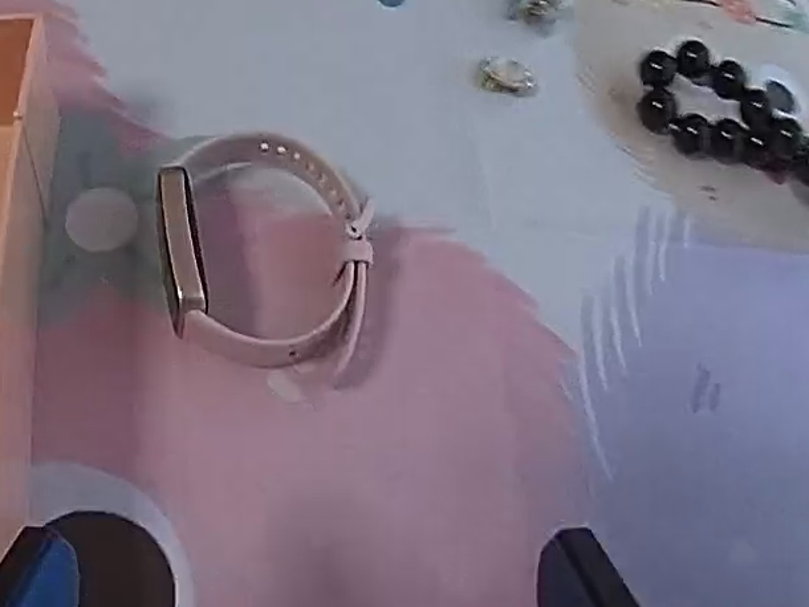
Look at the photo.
Operator: From this view, does the pink wristband watch appear wider than 0.027 m?
Robot: Yes
Operator: Which direction, right or left, would a robot push the pink wristband watch to get it to the small charm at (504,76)?
Robot: right
